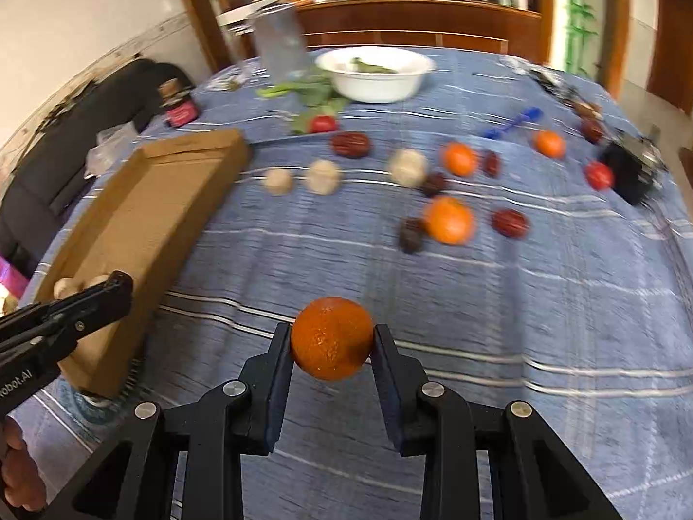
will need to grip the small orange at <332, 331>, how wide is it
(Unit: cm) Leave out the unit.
3.0
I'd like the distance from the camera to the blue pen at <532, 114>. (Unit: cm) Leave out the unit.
28.7
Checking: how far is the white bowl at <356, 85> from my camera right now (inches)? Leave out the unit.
12.7
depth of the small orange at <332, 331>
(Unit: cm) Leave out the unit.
10.2
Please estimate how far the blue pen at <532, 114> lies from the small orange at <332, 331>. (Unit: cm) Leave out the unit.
37.9
